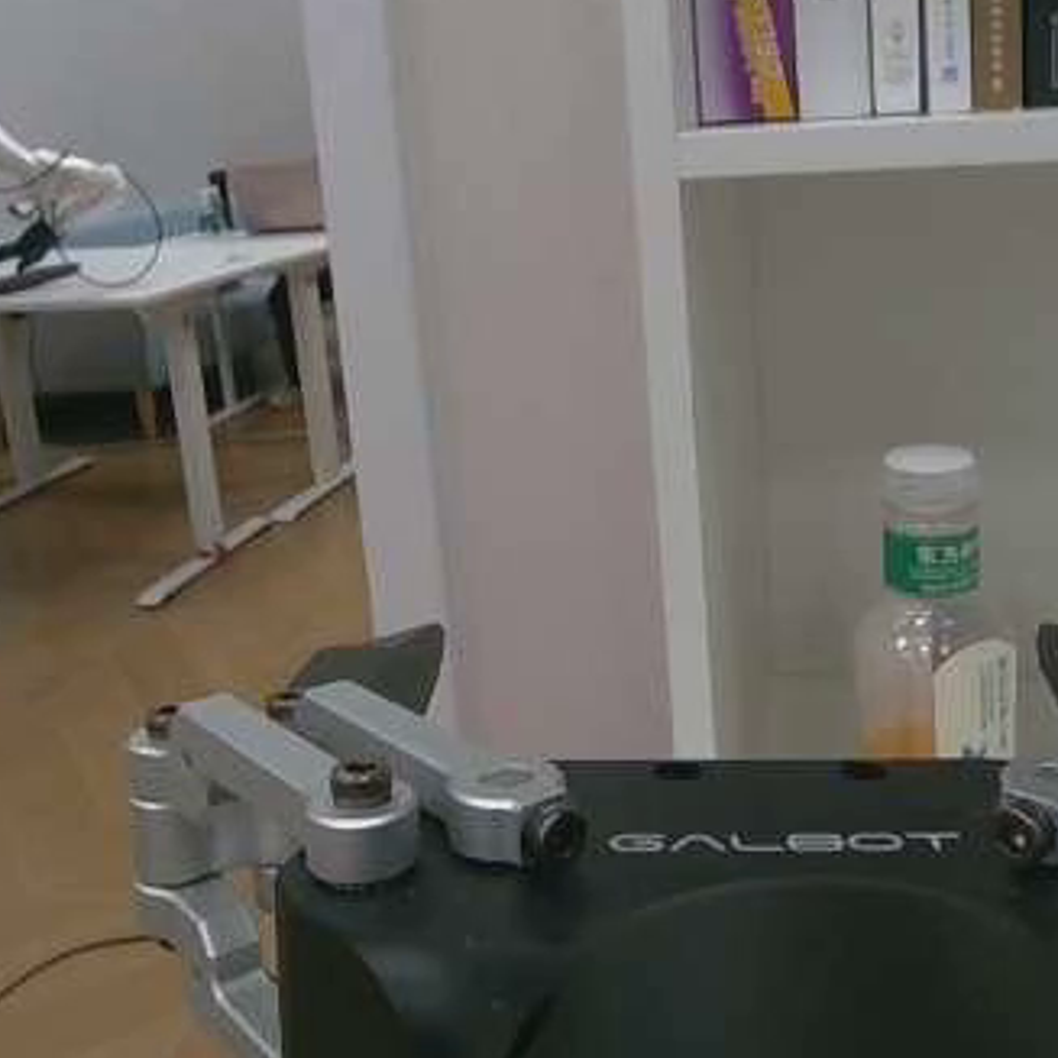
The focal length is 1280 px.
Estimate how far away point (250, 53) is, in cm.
569.1
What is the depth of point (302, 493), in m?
3.686
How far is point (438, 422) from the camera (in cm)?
81.0
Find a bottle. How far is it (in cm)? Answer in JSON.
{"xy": [936, 661], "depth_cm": 53.3}
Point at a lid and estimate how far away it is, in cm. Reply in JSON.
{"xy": [926, 477], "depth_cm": 52.8}
